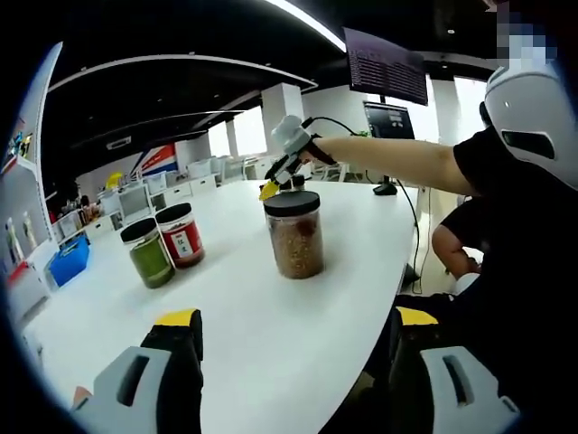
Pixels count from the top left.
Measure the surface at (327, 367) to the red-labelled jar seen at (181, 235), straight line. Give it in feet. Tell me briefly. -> Roughly 1.1 feet.
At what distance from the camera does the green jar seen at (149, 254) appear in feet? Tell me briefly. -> Approximately 0.9 feet.
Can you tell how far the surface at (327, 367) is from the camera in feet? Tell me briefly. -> Roughly 0.5 feet.
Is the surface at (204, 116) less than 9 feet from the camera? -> No
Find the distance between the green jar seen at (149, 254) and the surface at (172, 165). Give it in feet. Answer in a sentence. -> I get 25.1 feet.
